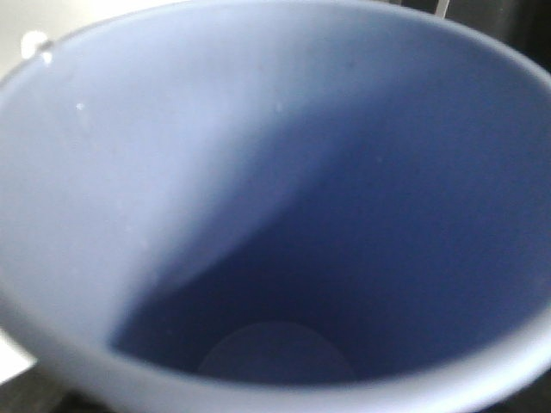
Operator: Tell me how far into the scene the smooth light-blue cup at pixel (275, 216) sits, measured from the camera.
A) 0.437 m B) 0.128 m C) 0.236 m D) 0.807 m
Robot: B
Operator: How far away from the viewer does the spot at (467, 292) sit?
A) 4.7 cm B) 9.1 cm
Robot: B
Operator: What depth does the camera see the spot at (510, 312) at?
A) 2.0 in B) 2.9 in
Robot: B
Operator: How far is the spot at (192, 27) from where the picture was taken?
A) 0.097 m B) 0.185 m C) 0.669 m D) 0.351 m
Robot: A
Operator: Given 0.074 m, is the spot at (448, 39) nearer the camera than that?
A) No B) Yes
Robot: A
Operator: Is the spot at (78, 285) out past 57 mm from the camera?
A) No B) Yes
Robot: B
